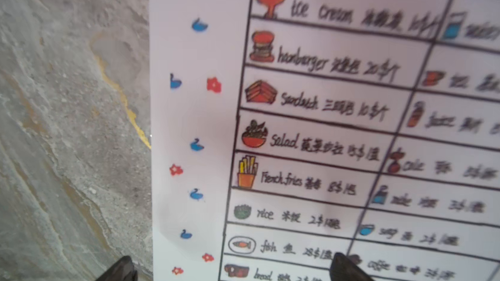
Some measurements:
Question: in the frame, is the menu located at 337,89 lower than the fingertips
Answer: No.

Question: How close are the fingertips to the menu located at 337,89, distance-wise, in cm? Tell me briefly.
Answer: Roughly 8.7 centimetres.

